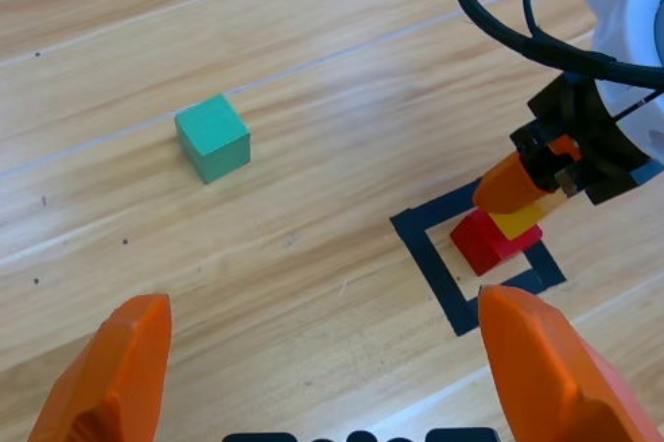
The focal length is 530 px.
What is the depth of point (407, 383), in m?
0.371
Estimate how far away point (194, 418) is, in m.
0.353
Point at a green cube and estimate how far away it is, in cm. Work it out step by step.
Location: (212, 131)
Endpoints: (198, 105), (232, 170)
Span in pixels = √((232 − 198)² + (170 − 105)²) = 73 px
True span ≈ 5.3 cm
Distance from the camera = focal length × true span / span in pixels = 530 × 5.3 / 73 = 38.5 cm
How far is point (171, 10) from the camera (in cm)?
45.7
